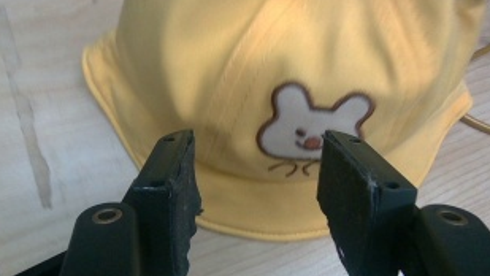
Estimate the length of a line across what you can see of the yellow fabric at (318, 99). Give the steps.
True size ≈ 23.2 cm
Edge pixels: (97, 99), (470, 99)
Apparent size = 470 - 97 = 373 px
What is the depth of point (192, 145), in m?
0.11
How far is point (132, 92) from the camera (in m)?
0.19
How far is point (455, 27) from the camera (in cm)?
12.9
